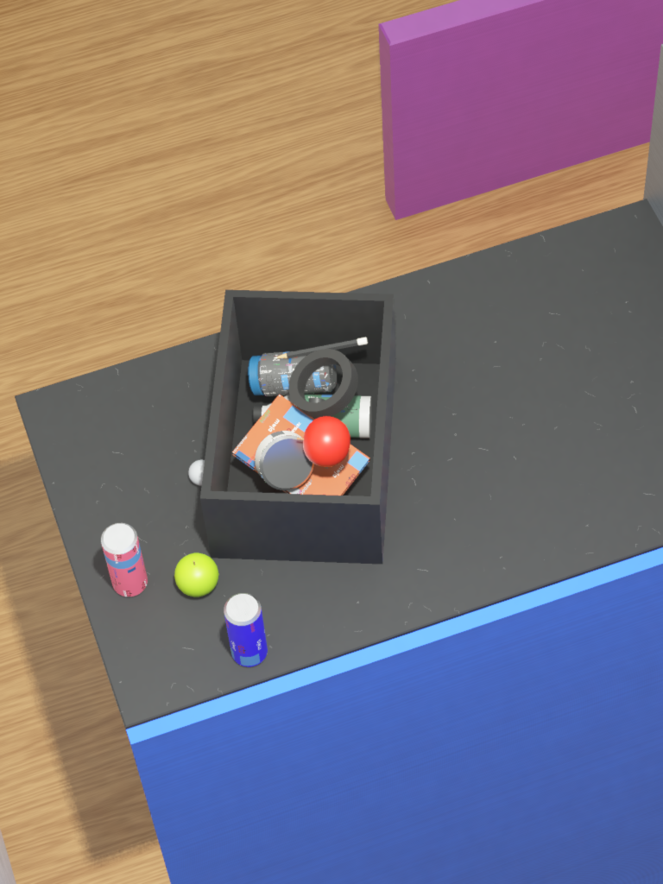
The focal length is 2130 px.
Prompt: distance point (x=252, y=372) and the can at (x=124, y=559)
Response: About 1.2 feet

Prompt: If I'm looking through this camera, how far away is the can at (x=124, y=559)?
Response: About 10.2 feet

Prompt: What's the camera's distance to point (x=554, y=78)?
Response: About 14.4 feet

